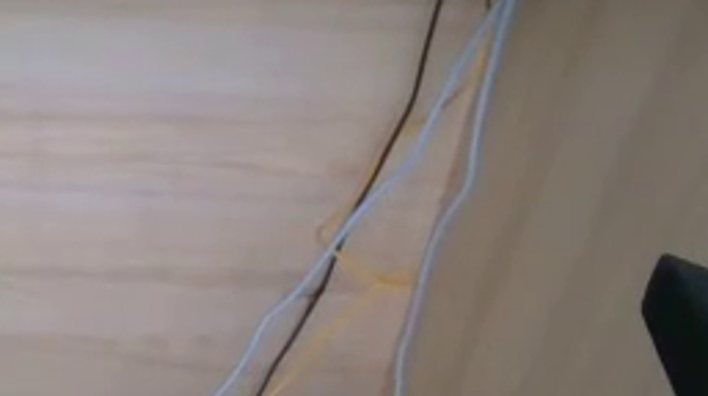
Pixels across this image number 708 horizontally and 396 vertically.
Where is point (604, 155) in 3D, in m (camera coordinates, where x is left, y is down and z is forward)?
(-0.170, -0.025, 0.667)

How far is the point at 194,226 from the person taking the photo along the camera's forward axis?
3.130ft

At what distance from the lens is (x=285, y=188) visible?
938mm

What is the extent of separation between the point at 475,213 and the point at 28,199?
44.1cm

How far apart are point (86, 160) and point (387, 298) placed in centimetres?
37.2

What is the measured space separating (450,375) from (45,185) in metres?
0.450

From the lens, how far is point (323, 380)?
3.691 feet

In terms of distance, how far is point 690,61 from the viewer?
23.04 inches

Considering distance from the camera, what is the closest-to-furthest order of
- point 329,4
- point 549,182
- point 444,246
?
point 549,182 < point 329,4 < point 444,246

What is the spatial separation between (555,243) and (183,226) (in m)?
0.401

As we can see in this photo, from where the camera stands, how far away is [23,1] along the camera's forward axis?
0.779 metres

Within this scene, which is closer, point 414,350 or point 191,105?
point 191,105

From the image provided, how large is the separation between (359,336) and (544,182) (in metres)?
0.399

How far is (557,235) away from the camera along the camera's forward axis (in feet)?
2.378

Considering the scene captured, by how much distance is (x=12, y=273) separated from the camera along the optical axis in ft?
3.136

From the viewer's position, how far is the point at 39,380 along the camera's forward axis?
106.8cm

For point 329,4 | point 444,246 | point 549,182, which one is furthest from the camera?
point 444,246

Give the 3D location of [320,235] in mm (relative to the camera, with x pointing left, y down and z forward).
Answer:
(38, 44, 982)

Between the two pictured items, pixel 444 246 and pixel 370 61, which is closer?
pixel 370 61

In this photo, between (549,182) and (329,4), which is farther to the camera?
(329,4)

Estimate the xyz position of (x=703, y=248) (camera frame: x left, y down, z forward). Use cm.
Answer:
(-19.8, 3.3, 55.5)

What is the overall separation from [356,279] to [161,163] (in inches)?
10.24

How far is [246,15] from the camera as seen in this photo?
81.9cm
